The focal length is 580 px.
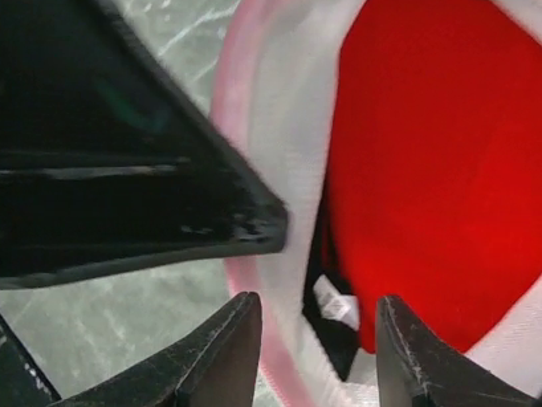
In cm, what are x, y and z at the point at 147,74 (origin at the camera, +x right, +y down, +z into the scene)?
(-2.7, -2.9, 13.6)

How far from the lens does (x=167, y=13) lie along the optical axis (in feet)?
1.159

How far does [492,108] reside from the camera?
184 mm

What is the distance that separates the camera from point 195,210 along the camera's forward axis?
0.497 feet

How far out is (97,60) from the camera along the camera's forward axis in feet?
0.430

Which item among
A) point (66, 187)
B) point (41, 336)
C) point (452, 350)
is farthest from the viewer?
point (41, 336)

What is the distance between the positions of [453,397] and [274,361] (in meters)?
0.109

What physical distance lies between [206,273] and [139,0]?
175 mm

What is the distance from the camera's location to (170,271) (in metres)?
0.318

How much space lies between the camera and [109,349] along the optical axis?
0.327 meters

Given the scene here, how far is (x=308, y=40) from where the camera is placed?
18.0 cm

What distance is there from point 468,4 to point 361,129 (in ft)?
0.173

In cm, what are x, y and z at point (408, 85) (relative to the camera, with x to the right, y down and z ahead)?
(4.5, -3.8, 18.4)

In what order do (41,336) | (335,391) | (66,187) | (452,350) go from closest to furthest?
(452,350)
(66,187)
(335,391)
(41,336)

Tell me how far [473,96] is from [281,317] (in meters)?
0.095

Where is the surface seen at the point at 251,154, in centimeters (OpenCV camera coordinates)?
(-0.6, -1.5, 18.1)

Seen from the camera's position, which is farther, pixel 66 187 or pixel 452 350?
pixel 66 187

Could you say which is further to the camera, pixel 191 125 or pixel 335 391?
pixel 335 391

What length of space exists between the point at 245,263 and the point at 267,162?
0.105 ft

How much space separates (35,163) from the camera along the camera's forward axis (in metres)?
0.130

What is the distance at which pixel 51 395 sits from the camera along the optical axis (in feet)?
1.113

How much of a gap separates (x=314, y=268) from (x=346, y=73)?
63mm

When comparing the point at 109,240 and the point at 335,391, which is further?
the point at 335,391
